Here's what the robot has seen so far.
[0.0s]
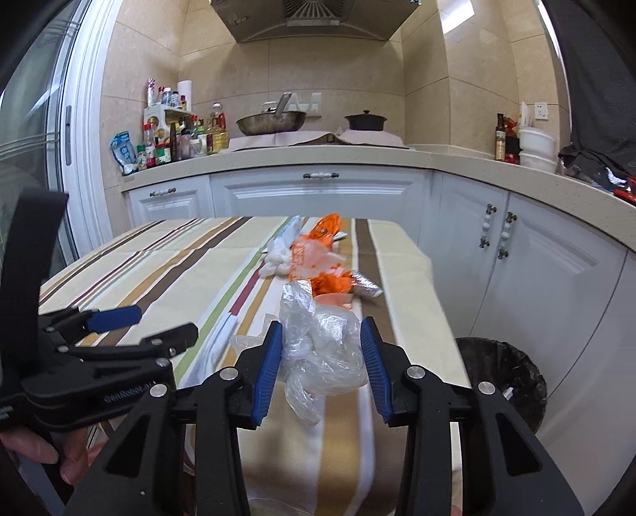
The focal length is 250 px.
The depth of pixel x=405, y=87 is 1.059 m.
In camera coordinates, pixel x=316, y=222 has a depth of 0.538 m.
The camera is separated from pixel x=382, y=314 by 0.242 m.
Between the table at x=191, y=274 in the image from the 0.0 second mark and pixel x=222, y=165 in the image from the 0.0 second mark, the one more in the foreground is the table at x=191, y=274 in the image from the 0.0 second mark.
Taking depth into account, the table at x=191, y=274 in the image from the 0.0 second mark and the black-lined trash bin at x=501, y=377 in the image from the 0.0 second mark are 0.607 m apart.
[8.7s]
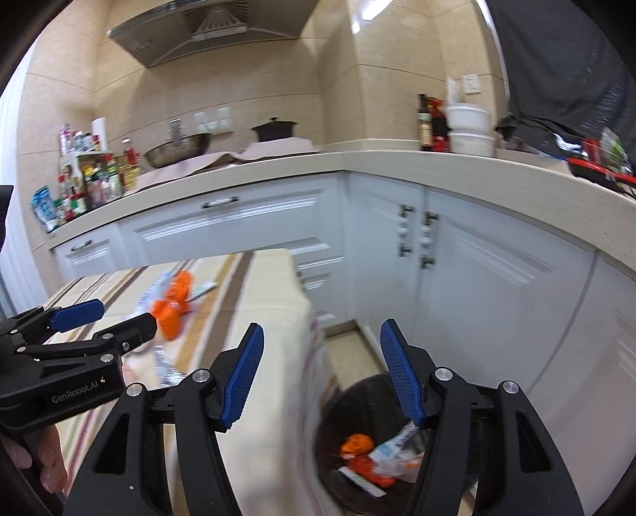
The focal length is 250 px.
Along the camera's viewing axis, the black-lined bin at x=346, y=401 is 0.360 m out.
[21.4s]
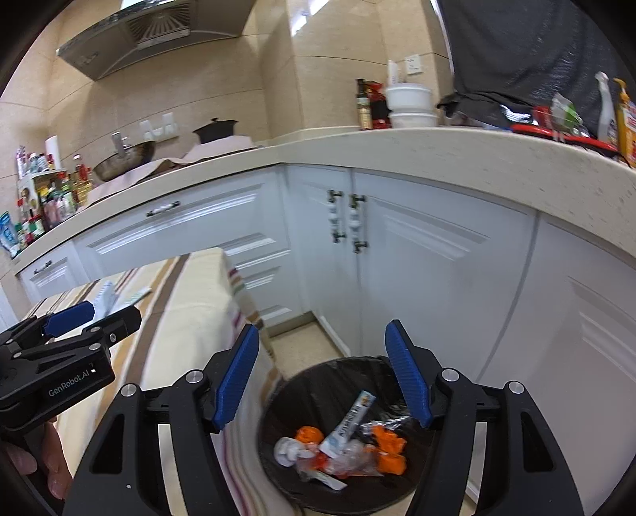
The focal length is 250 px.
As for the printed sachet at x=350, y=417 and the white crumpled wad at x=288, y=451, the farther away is the printed sachet.
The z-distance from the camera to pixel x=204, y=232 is 0.723 m.
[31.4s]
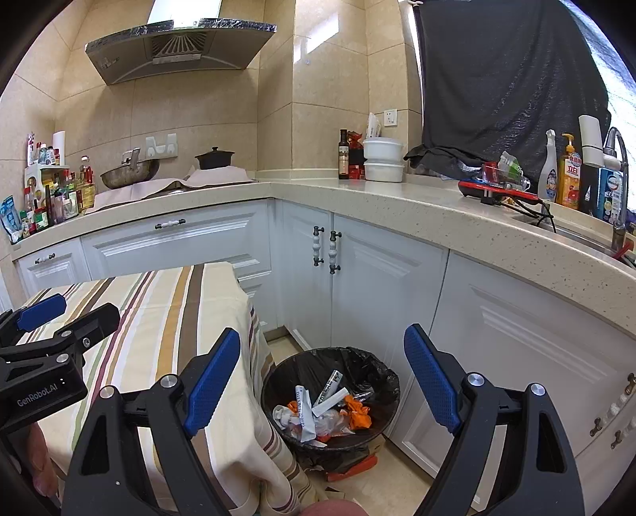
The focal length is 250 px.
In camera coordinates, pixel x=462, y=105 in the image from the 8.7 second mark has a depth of 0.586 m.
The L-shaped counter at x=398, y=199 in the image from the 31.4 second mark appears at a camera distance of 0.399 m.
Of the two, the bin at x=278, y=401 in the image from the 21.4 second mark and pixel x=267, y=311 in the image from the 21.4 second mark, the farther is pixel x=267, y=311 in the image from the 21.4 second mark.
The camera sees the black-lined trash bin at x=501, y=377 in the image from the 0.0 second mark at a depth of 0.365 m.
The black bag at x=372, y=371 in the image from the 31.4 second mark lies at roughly 0.498 m from the camera.
